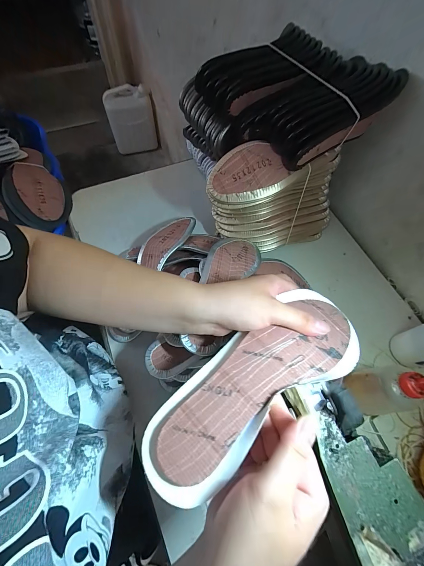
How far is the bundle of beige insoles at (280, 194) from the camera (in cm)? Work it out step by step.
Endpoints: (206, 190), (328, 190)
True span ~ 20.2 cm
Apparent span = 328 - 206 = 122 px
Focal length ~ 250 px
Depth = focal length * true span / apparent span = 250 * 20.2 / 122 = 41.4 cm
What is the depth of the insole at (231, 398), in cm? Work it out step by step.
Endpoints: (151, 482), (340, 310)
True span ~ 23.9 cm
Apparent span = sqrt((340 - 151)**2 + (482 - 310)**2) = 256 px
Depth = focal length * true span / apparent span = 250 * 23.9 / 256 = 23.3 cm
